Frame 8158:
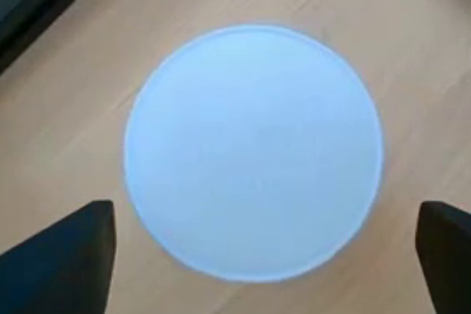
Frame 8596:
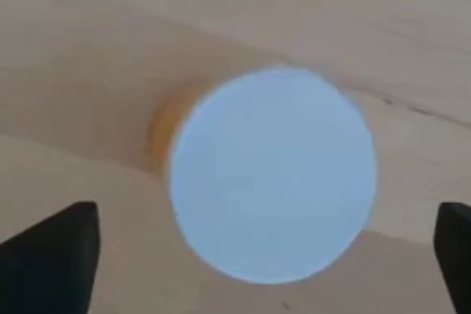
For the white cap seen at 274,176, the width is 0.044 m.
